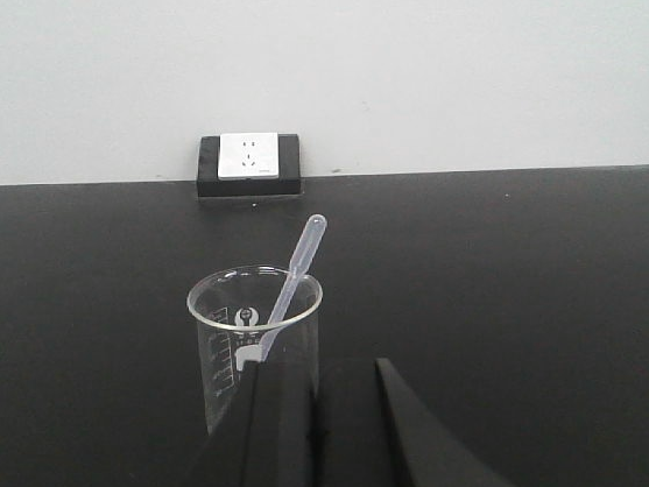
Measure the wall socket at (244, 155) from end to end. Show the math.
True size ≈ 8.3 cm
Endpoints: (220, 157), (278, 154)
Size in pixels = sqrt((278 - 220)^2 + (157 - 154)^2) = 58 px
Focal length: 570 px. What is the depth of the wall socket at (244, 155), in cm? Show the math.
Depth = focal length * true size / size in pixels = 570 * 8.3 / 58 = 81.6 cm
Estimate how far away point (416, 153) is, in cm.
88.0
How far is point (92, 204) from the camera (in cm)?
78.4
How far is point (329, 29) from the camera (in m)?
0.81
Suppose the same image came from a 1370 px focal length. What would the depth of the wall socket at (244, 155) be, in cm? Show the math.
Depth = focal length * true size / size in pixels = 1370 * 8.3 / 58 = 196.1 cm
